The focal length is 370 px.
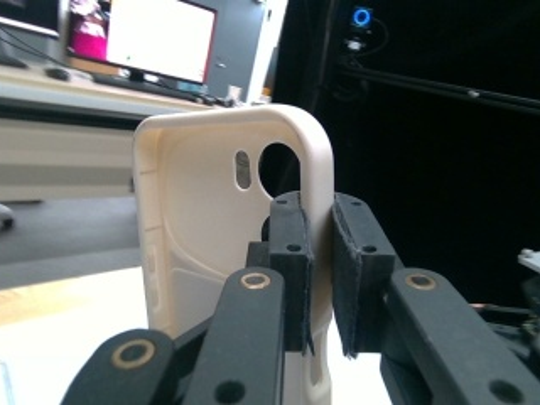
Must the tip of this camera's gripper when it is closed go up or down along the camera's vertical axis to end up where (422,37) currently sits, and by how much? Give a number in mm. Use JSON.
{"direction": "up", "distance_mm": 602}

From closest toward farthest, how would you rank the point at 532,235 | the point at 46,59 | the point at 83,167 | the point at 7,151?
the point at 532,235
the point at 7,151
the point at 83,167
the point at 46,59

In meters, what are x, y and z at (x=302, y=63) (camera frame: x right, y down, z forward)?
(0.135, -0.566, 1.483)

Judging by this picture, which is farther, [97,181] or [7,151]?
[97,181]

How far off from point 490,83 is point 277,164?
0.832 m

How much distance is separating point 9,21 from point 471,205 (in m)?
1.806

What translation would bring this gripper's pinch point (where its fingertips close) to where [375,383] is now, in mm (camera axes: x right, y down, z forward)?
(108, 200, 301)

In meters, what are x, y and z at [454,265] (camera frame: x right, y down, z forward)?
(0.655, 0.224, 1.276)

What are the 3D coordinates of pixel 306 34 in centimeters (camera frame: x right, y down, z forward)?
(14.4, -66.1, 143.2)

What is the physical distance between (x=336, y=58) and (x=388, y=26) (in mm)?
230

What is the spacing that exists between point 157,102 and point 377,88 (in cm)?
88.9

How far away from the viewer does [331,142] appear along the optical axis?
5.470 feet

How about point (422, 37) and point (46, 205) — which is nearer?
point (422, 37)

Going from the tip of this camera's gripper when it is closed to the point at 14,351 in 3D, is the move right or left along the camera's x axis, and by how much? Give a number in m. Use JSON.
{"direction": "left", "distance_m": 0.252}

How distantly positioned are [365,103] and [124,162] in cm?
102.9

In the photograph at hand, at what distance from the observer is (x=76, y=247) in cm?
170.3

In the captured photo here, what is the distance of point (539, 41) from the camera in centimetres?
101.2

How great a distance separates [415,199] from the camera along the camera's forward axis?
138.1 centimetres

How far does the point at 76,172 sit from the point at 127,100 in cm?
33.3

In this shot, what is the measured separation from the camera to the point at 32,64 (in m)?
1.419

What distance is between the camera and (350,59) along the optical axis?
150.5cm

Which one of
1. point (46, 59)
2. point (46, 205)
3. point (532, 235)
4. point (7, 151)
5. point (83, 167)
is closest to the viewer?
point (532, 235)

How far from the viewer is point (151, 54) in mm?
1709

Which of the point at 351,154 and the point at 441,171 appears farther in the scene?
the point at 351,154

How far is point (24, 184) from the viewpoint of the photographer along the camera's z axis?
1298mm

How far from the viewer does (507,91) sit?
1083mm

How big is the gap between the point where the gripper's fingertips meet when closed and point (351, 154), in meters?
1.569
